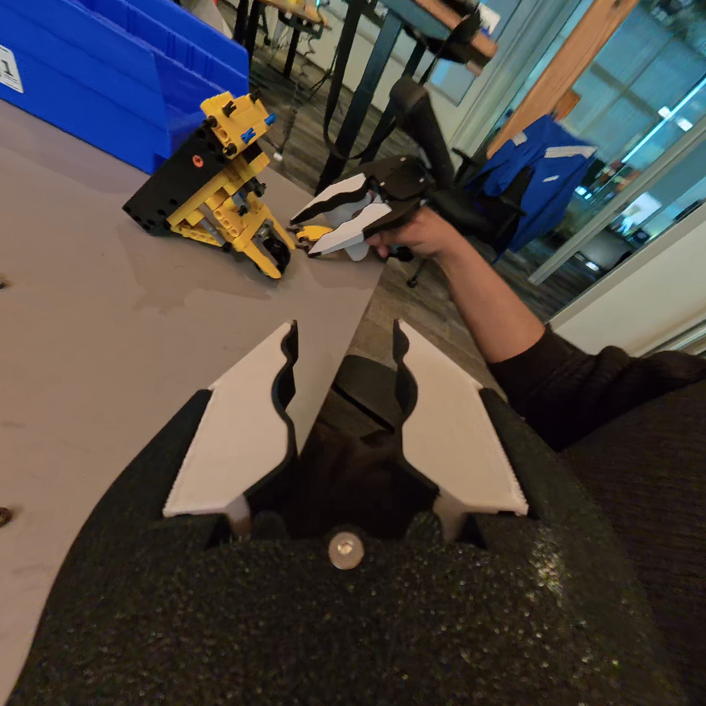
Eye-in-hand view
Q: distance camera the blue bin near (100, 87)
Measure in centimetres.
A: 25.5 centimetres
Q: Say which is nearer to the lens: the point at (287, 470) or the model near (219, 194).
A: the point at (287, 470)
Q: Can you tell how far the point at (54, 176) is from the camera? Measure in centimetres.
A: 24.8 centimetres
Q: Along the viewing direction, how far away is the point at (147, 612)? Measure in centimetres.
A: 4.4 centimetres
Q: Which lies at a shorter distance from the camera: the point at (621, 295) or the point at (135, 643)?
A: the point at (135, 643)
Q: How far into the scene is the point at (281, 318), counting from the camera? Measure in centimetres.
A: 27.0 centimetres
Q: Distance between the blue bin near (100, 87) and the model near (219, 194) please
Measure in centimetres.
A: 14.8 centimetres
